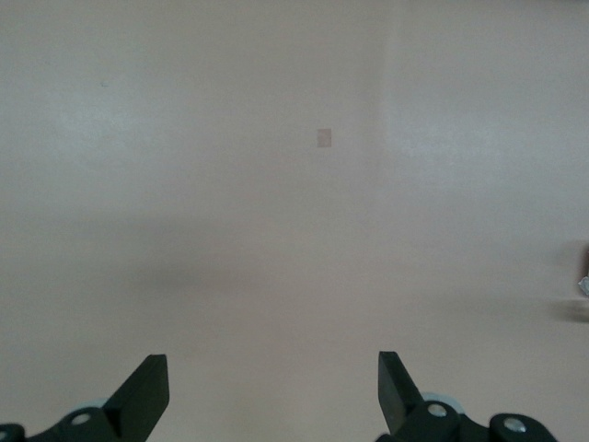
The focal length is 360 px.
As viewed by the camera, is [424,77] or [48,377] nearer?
[424,77]

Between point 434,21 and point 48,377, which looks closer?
point 434,21

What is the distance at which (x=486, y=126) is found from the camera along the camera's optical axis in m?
0.586

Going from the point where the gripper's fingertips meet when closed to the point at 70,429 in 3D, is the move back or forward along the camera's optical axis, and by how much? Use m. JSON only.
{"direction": "back", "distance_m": 0.065}

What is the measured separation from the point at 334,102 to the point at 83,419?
1.826ft

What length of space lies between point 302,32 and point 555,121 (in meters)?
0.440

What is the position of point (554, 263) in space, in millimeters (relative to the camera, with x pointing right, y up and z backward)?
(448, -68, -616)

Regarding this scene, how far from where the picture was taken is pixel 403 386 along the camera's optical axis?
4.68 inches

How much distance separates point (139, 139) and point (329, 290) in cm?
41.1

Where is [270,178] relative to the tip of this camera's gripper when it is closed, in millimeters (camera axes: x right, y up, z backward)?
(-35, 141, -434)

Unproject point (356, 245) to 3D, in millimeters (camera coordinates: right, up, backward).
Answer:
(102, -35, -613)

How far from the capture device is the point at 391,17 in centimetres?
56.3

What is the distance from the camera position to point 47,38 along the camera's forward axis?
57.0 cm

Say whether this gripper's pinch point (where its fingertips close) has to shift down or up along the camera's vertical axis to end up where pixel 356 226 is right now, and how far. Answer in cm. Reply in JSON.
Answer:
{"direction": "up", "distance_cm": 6.0}

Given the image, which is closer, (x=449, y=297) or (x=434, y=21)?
(x=434, y=21)

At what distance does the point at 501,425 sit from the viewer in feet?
0.312

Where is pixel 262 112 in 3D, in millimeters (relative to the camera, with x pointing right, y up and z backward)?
(-57, 184, -584)

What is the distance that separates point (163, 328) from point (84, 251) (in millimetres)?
191

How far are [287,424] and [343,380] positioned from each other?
5.35 inches

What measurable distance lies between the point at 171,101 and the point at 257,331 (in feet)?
1.372

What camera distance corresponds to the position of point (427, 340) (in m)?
0.636

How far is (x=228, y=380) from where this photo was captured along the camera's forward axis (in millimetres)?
647

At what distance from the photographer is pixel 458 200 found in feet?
1.975

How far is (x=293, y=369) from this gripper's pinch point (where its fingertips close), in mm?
519

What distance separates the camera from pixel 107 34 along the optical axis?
1.865 feet
